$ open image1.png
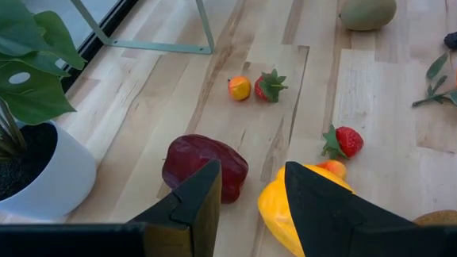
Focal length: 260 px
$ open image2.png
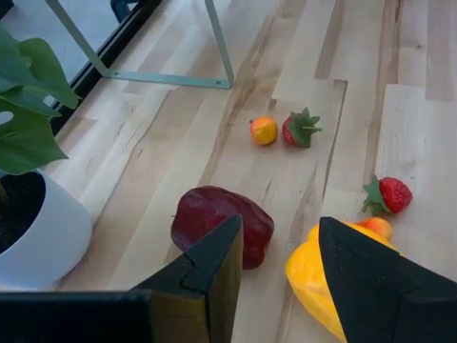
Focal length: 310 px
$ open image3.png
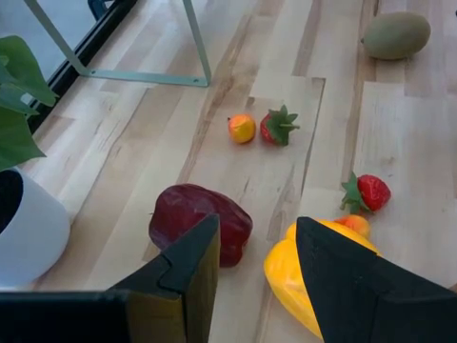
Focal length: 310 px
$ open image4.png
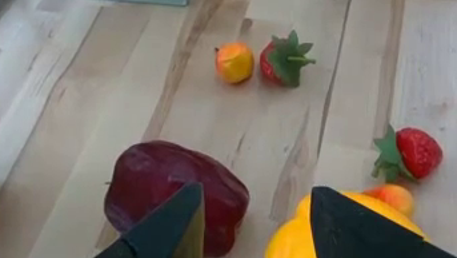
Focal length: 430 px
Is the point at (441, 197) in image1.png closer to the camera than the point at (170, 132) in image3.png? Yes.
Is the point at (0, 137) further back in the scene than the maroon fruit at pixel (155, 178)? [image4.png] Yes.
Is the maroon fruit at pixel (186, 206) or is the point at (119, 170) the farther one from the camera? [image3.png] The point at (119, 170).
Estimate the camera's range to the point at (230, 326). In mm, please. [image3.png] 244 millimetres.
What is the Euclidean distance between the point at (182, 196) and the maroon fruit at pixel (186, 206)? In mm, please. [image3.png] 11 millimetres.
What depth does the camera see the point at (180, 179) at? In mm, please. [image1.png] 239 millimetres.
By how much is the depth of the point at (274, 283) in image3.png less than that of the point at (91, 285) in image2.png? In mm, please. 91 millimetres.
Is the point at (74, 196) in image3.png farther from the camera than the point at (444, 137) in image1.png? Yes.
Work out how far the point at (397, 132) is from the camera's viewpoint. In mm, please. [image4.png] 277 millimetres.
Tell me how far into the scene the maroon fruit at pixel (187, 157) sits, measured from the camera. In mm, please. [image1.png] 241 millimetres.
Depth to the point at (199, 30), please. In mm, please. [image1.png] 440 millimetres.
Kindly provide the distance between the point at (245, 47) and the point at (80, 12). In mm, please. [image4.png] 188 millimetres.
